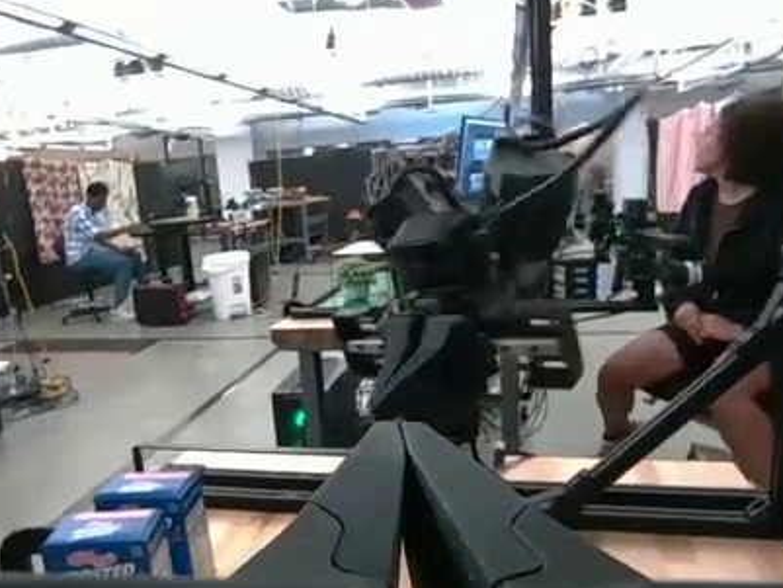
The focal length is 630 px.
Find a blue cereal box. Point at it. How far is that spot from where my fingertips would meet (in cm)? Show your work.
Where the fingertips would meet: pixel (406, 453), depth ≈ 11.0 cm
Blue cereal box: pixel (106, 544), depth ≈ 42.5 cm
Forward = object depth − fingertip depth = 42.5 − 11.0 = 31.5 cm
Right of the fingertips ≈ -17.3 cm
Down from the fingertips ≈ 11.6 cm
Total distance = √(forward² + right² + down²) = √(31.5² + (-17.3)² + 11.6²) = 37.8 cm
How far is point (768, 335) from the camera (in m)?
0.611
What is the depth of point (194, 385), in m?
4.000
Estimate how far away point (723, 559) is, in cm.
62.8
